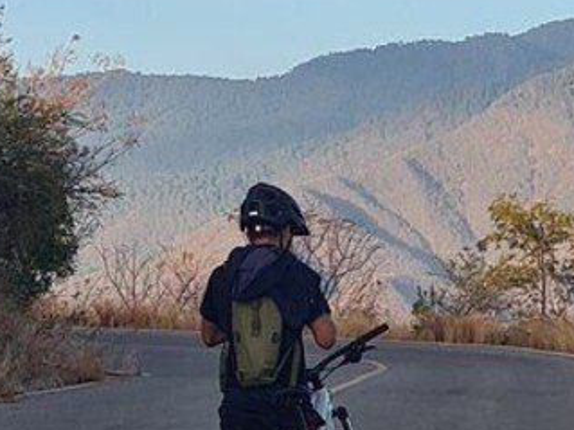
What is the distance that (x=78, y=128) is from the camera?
35.4 m

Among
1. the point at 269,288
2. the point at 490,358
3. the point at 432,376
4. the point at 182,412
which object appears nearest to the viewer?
the point at 269,288

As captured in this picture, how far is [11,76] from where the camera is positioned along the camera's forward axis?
3934 centimetres

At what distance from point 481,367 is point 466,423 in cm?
1266

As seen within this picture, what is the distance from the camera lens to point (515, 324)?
49287 millimetres

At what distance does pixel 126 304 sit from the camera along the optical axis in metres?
52.8

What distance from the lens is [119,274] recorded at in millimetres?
56634

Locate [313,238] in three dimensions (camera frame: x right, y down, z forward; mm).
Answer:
(854, 738, 69230)

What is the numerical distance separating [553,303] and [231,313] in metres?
45.8

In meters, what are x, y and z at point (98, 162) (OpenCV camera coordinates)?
(-3.18, -0.88, 37.00)

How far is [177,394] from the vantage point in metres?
26.2

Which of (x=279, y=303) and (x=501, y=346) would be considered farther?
(x=501, y=346)

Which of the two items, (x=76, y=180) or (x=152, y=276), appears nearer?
(x=76, y=180)

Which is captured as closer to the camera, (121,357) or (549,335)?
(121,357)

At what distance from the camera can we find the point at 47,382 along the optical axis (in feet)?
93.7

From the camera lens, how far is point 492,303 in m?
56.0

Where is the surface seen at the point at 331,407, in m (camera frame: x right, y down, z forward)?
(0.21, 0.88, 10.07)

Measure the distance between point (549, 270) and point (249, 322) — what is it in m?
45.6

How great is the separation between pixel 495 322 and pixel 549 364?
12409 millimetres

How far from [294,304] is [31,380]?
18838 mm

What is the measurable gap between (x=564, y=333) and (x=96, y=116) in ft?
39.7

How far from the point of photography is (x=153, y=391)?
1064 inches

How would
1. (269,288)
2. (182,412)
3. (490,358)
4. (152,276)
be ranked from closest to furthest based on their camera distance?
(269,288)
(182,412)
(490,358)
(152,276)
